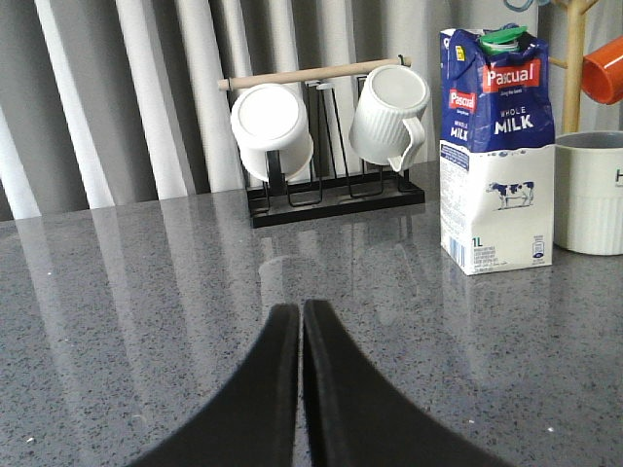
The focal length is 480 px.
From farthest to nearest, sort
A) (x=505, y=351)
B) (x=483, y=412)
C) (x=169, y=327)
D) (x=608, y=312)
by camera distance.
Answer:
(x=169, y=327), (x=608, y=312), (x=505, y=351), (x=483, y=412)

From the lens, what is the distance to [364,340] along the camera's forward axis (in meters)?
0.35

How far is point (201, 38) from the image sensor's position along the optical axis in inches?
26.68

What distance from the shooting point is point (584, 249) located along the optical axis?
43.4 cm

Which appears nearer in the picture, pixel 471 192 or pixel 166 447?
pixel 166 447

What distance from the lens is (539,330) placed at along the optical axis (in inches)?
13.35

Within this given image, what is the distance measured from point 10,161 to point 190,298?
1.530 feet

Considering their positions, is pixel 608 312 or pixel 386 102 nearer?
pixel 608 312

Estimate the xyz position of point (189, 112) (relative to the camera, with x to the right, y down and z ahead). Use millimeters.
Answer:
(-193, -156, 751)

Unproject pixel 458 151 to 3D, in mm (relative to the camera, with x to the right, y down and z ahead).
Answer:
(125, -52, 407)

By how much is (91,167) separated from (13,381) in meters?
0.44

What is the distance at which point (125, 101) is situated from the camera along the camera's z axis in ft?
2.43

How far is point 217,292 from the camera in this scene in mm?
451

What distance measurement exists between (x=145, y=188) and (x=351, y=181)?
0.34 m

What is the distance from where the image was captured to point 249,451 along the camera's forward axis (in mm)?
61

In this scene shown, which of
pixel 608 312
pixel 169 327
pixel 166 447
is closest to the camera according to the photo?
pixel 166 447

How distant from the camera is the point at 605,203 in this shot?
1.346 ft

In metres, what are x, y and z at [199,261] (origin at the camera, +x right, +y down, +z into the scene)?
(-0.124, 0.054, 0.524)

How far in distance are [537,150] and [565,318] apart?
0.420 ft

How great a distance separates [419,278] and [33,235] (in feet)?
1.80

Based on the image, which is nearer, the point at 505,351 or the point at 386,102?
the point at 505,351

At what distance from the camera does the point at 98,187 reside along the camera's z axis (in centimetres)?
75.1

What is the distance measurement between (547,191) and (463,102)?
0.10 m
